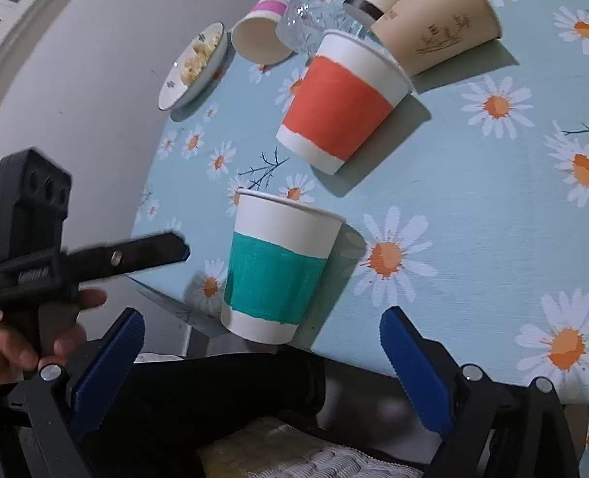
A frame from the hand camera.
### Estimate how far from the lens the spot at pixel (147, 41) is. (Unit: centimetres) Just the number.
71

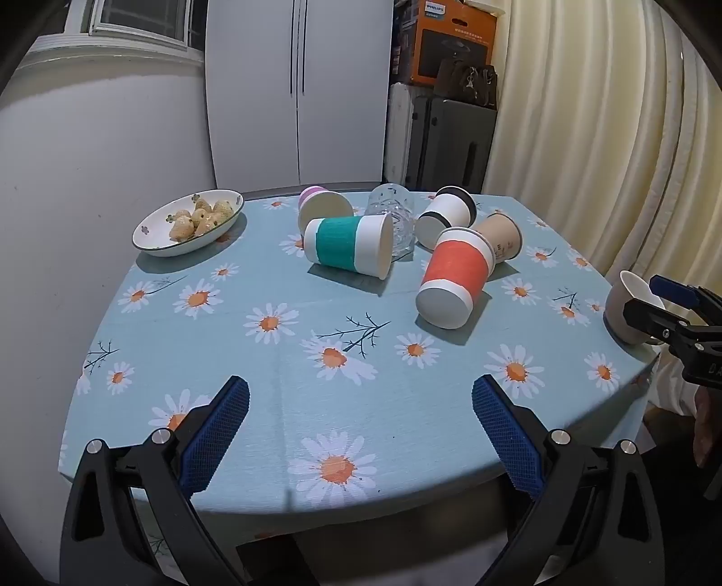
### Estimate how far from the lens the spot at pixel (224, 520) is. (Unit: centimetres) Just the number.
14

